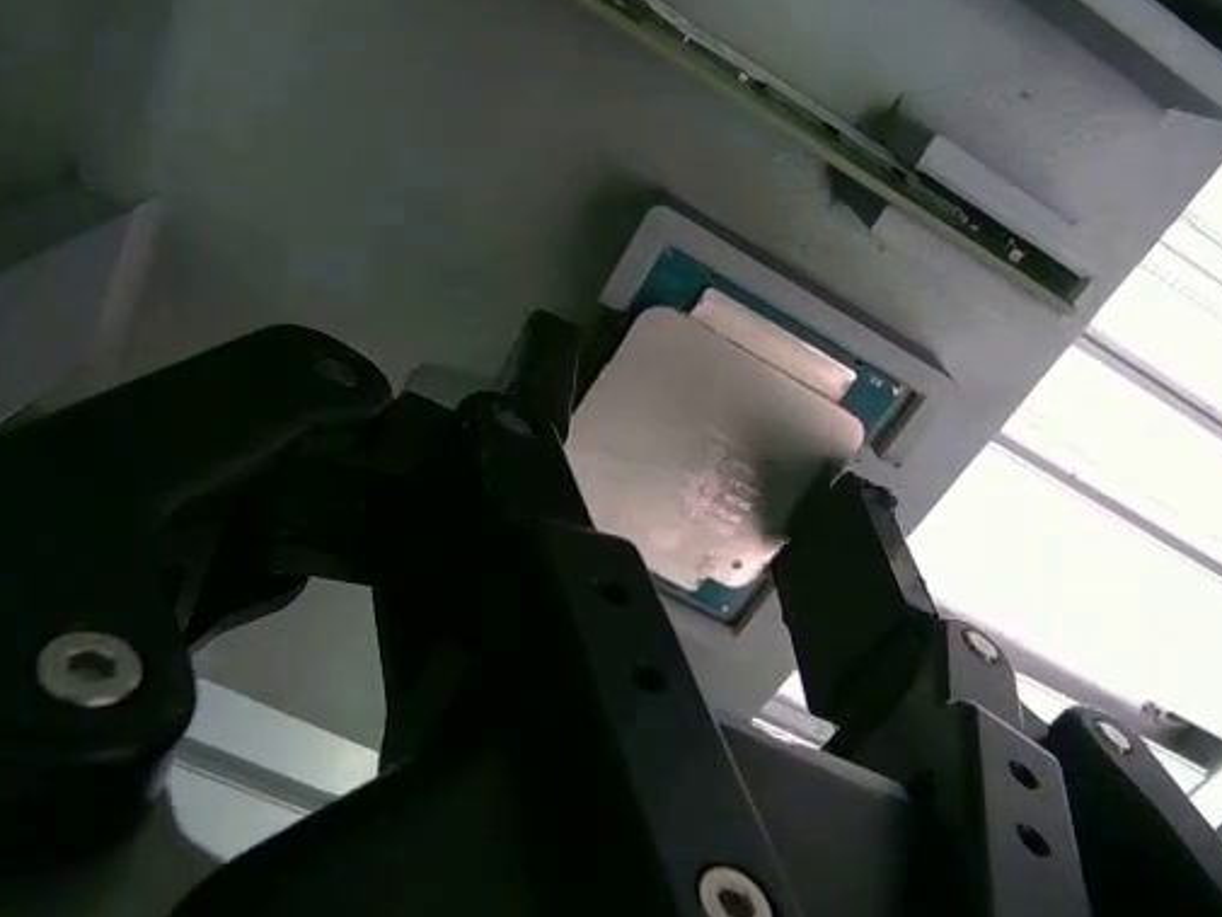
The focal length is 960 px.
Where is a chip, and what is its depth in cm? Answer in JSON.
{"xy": [710, 460], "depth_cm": 15.8}
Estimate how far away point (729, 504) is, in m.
0.16
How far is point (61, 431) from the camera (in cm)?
8.0
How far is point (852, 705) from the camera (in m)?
0.13
